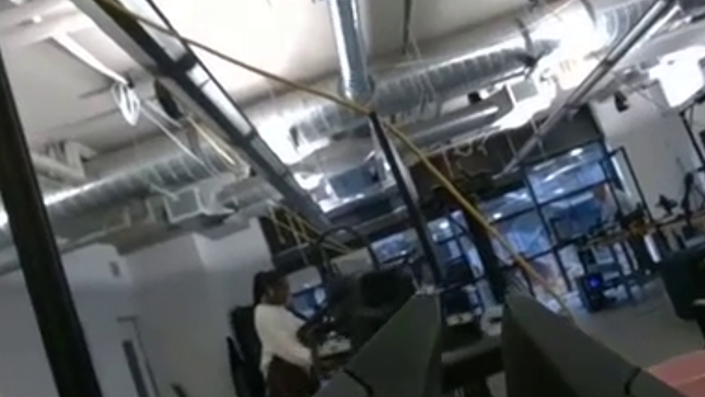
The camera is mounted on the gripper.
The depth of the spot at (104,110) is 463.5 centimetres.
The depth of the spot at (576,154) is 555.3 centimetres.
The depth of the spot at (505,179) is 572.5 centimetres.
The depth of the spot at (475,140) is 594.7 centimetres.
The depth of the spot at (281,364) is 374.7 centimetres.
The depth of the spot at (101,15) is 219.4 centimetres.
